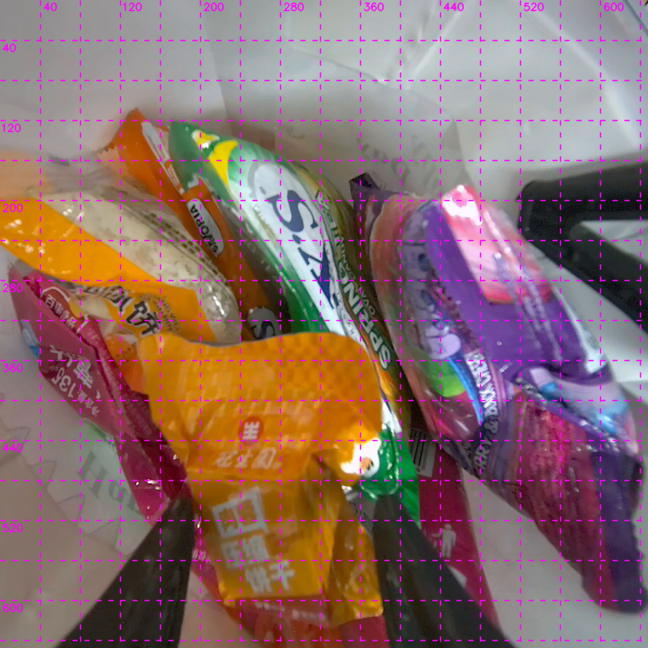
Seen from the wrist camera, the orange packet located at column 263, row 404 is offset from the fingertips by 0.5 cm left.
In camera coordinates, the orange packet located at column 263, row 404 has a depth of 8.9 cm.
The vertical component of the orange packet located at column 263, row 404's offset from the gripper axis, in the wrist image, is 2.9 cm up.
